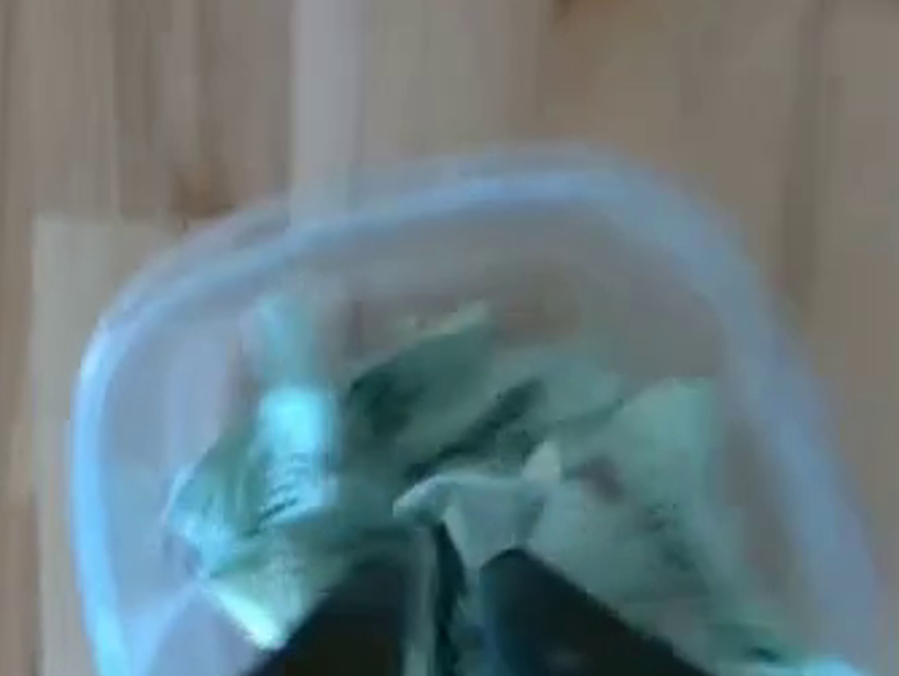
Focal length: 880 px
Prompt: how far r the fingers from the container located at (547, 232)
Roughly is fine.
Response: 3 in, roughly.

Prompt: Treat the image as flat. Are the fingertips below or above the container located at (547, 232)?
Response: In the image, the fingertips are below the container located at (547, 232).

